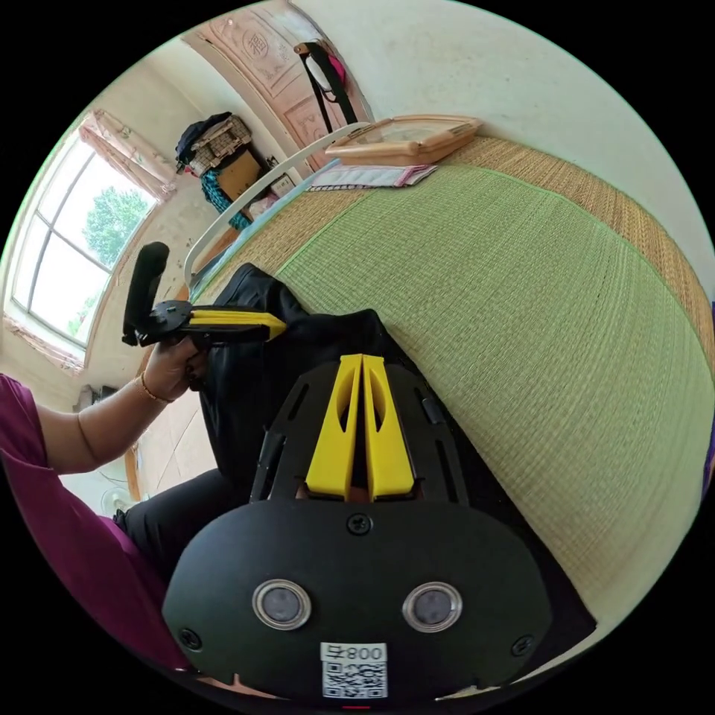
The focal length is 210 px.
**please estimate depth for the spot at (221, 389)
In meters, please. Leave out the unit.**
0.306

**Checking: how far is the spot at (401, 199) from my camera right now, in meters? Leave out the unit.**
0.364

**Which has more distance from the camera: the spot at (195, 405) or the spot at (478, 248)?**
spot at (195, 405)

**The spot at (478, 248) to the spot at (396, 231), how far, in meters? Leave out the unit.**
0.151

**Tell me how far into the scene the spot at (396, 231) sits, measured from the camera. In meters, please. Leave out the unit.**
0.335

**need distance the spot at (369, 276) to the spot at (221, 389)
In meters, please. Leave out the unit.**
0.309

